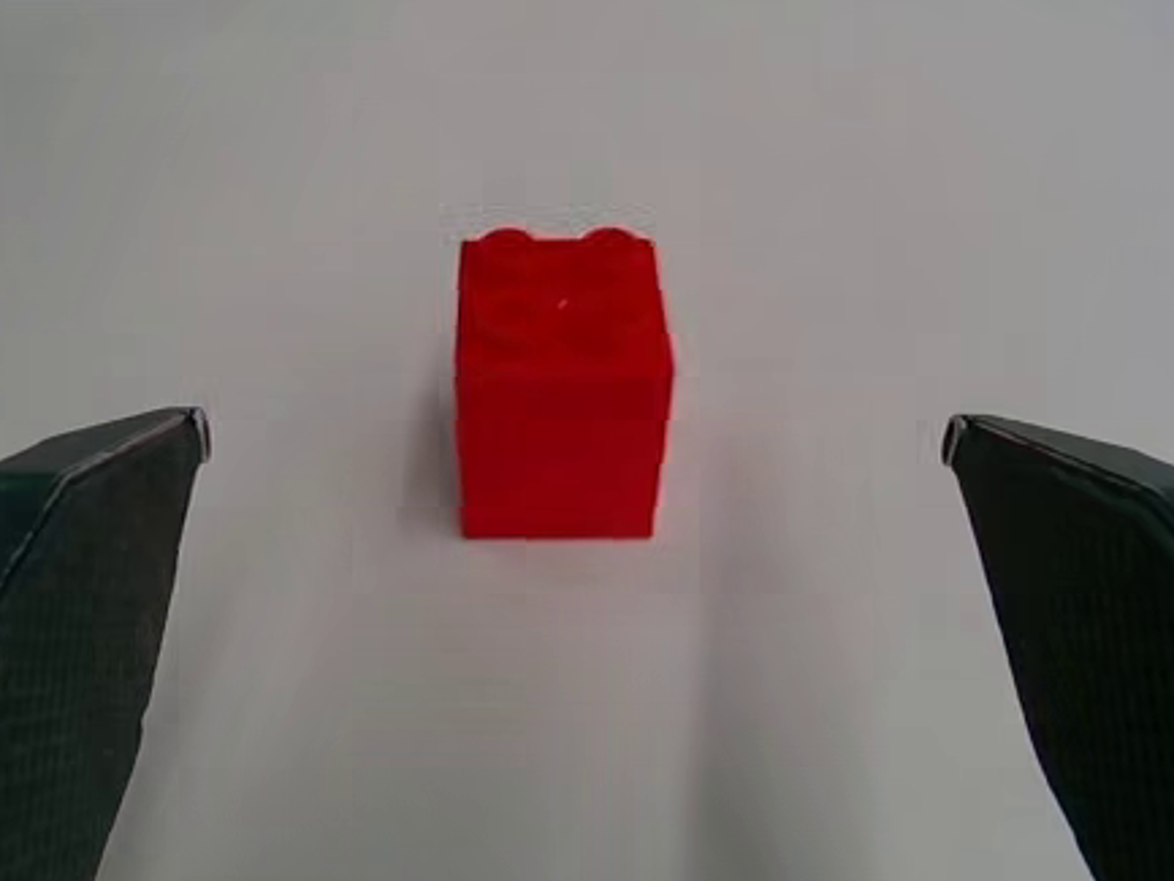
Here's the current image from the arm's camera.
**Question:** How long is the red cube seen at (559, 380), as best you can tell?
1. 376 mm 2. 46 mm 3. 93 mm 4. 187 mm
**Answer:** 2

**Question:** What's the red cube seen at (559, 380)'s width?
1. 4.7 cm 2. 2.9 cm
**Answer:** 2

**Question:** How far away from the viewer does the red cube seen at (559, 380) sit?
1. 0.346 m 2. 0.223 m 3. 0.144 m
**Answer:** 3

